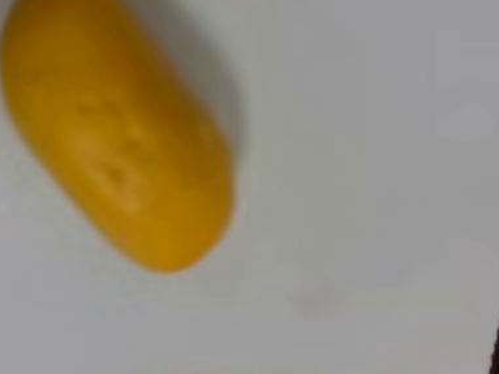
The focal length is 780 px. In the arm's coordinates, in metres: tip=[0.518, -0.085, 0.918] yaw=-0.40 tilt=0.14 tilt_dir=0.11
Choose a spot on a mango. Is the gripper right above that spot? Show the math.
Mango: pixel (103, 108)
Where the gripper would land: (126, 103)
Gap right in the picture: about -0.007 m
Gap up in the picture: about -0.001 m
Picture right, in the arm's axes = (cos(yaw), sin(yaw)) = (cos(-0.40), sin(-0.40)) = (0.921, -0.389)
Picture up, in the arm's axes = (-sin(yaw), cos(yaw)) = (0.389, 0.921)
Move = gap right * picture right + gap up * picture up = -0.007 * (0.921, -0.389) + (-0.001) * (0.389, 0.921) = (-0.007, 0.002) m
Target = tip + move = (0.518, -0.085) + (-0.007, 0.002) = (0.511, -0.083) m
Length of the move = sqrt((-0.007)^2 + 0.002^2) = 0.007 m
Lined up (within 0.02 m)? 0.007 < 0.02, so yes
